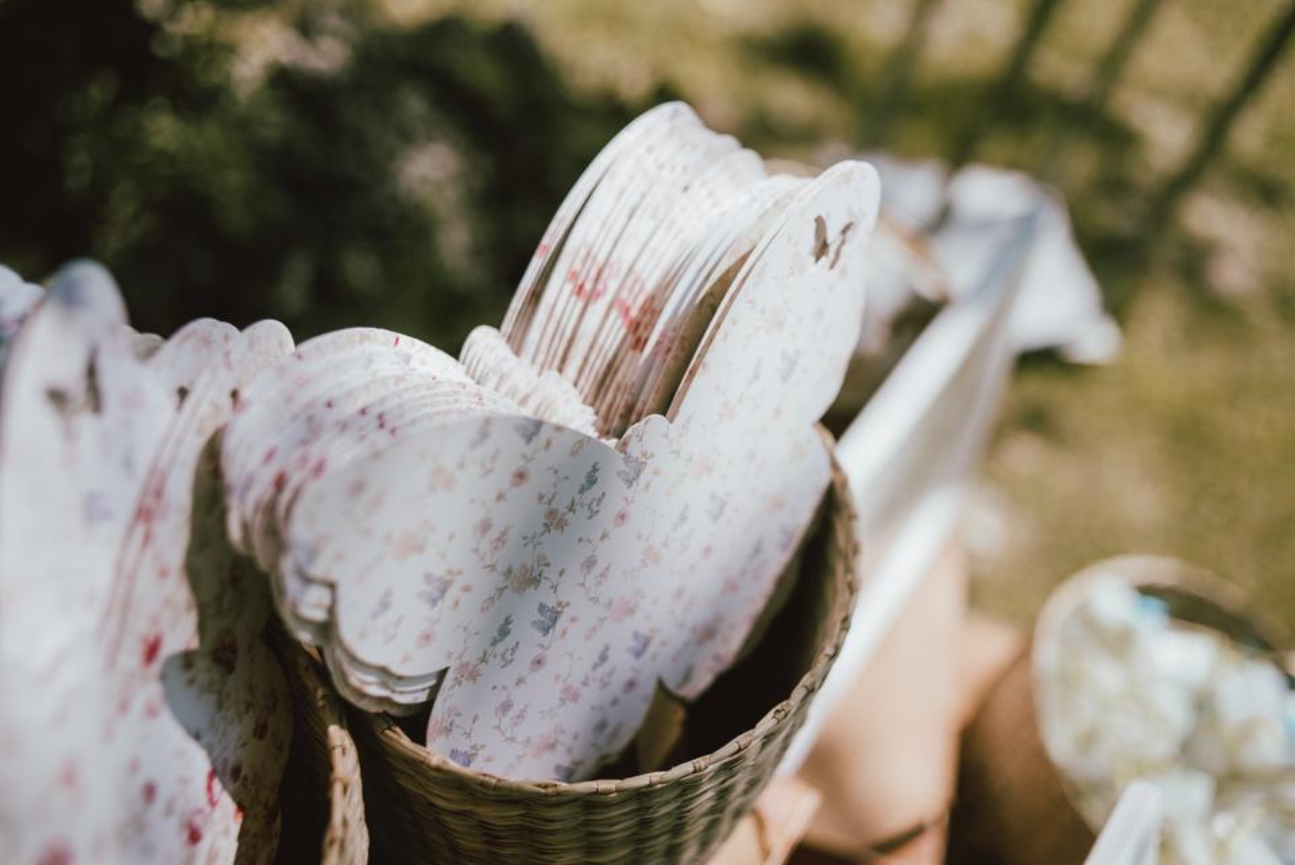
how wide would u say the butterfly cutout at pixel (584, 525) is
(in inches) Digits only.
8.4
how far the wicker basket at pixel (642, 802) from the butterfly cutout at pixel (584, 525)
(in inches) Digits only.
3.6
i need the depth for the butterfly cutout at pixel (584, 525)
(in inches) Digits only.
16.5
